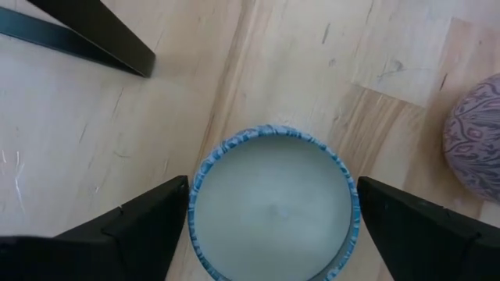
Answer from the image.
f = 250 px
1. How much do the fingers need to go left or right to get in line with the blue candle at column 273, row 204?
Roughly 0.1 in to the left.
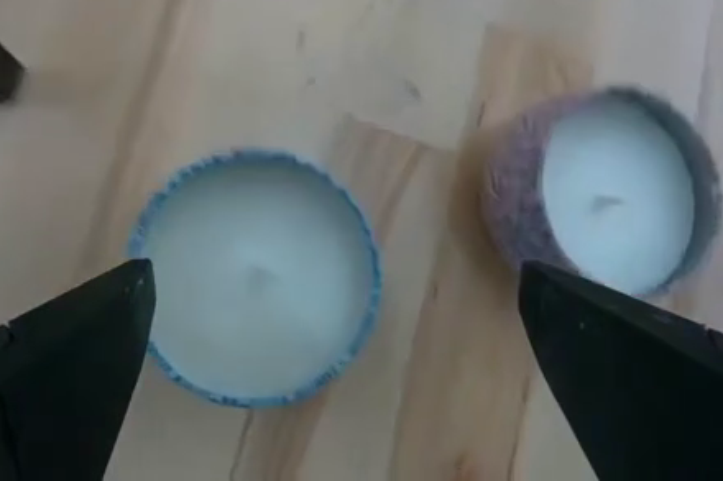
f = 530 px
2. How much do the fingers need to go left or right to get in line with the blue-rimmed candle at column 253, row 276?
Roughly 0.8 in to the left.
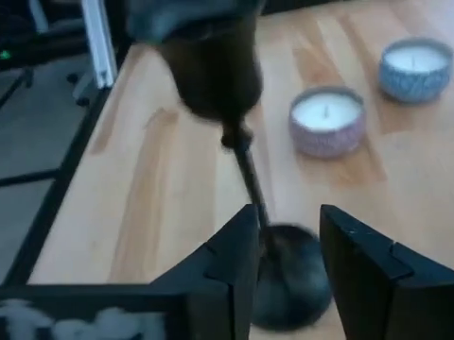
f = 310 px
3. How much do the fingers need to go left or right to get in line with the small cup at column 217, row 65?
Roughly 0.9 in to the left.
